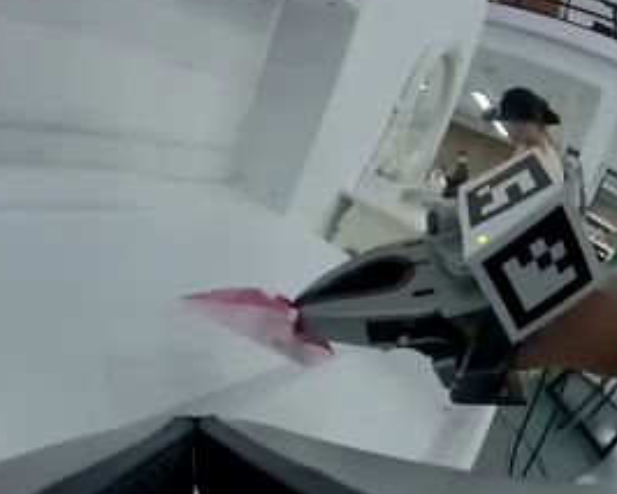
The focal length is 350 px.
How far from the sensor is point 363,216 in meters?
1.59

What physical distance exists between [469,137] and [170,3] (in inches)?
203.47

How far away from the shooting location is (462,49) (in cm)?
184.0

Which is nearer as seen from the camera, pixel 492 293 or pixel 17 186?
pixel 492 293

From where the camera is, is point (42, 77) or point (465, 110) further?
point (465, 110)

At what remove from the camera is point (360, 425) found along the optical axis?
54.0 cm

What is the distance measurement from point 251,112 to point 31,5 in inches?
23.53

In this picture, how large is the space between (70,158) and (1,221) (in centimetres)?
29.8

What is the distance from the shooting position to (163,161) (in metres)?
0.78

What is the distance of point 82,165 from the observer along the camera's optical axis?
623mm

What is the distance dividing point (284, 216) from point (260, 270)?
1.119 feet

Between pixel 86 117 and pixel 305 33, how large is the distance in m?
0.56

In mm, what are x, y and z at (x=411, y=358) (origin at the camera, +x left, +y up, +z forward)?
(-205, -212, 691)

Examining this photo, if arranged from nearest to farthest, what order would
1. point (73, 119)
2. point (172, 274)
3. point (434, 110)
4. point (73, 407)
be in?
point (73, 407)
point (172, 274)
point (73, 119)
point (434, 110)

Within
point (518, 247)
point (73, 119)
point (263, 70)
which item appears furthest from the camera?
point (263, 70)

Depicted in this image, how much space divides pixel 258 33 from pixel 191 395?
2.861 ft

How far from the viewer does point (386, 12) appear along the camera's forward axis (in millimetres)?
1205

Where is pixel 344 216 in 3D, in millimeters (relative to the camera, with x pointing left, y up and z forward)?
(-163, 135, 1633)

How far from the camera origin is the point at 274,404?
19.42 inches

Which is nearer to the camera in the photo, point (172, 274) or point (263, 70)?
point (172, 274)

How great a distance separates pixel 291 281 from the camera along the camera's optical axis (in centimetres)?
57.1

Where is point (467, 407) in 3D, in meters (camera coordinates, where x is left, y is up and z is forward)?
(-0.306, -0.288, 0.636)

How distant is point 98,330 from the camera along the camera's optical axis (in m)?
0.29
